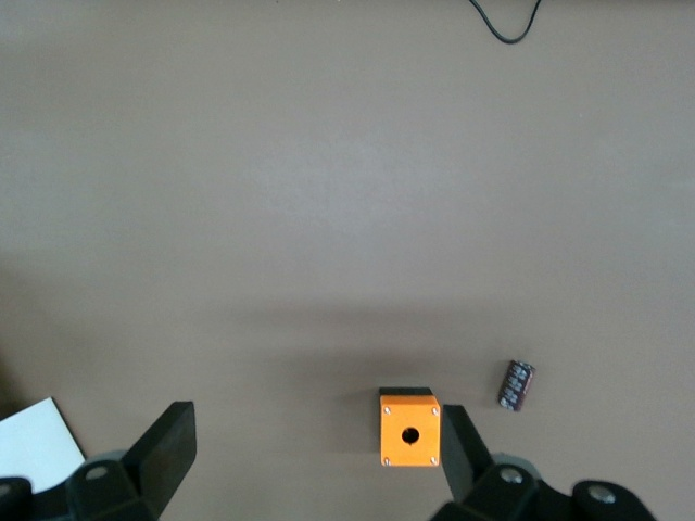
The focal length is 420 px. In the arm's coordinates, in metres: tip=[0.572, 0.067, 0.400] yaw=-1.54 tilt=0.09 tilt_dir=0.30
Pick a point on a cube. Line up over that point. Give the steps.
Cube: at (409, 429)
Going straight down, the gripper lands at: (346, 296)
Error right in the image ≈ 0.080 m
Error up in the image ≈ -0.169 m
Image right, in the arm's axes = (cos(yaw), sin(yaw)) = (cos(-1.54), sin(-1.54)) = (0.031, -1.000)
Image up, in the arm's axes = (-sin(yaw), cos(yaw)) = (1.000, 0.031)
Move = error right × image right + error up × image up = 0.080 × (0.031, -1.000) + (-0.169) × (1.000, 0.031) = (-0.167, -0.085) m
Goal = tip + move = (0.572, 0.067) + (-0.167, -0.085) = (0.405, -0.018) m
Length of the move = √((-0.167)² + (-0.085)²) = 0.187 m
Lined up to begin with (within 0.02 m)? 0.187 ≥ 0.02, so no
